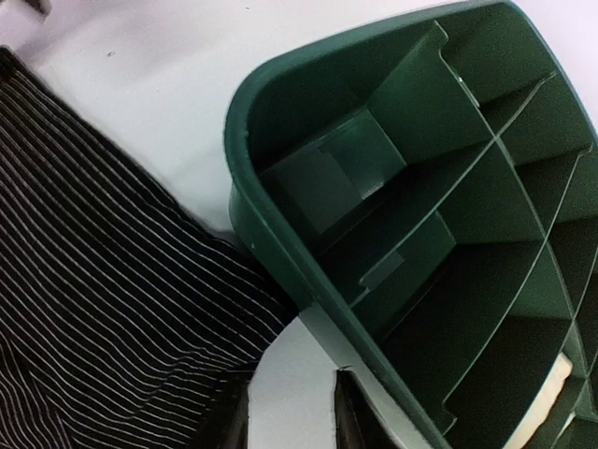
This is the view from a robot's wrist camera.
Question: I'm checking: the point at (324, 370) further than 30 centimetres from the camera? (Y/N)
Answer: N

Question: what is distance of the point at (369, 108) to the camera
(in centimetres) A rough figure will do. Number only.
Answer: 18

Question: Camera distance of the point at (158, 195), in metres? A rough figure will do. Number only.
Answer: 0.14

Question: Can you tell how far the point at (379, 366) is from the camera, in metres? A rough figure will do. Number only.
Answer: 0.07

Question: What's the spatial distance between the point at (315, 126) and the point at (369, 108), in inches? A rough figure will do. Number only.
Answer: 2

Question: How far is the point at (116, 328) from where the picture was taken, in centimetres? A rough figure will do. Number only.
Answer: 13

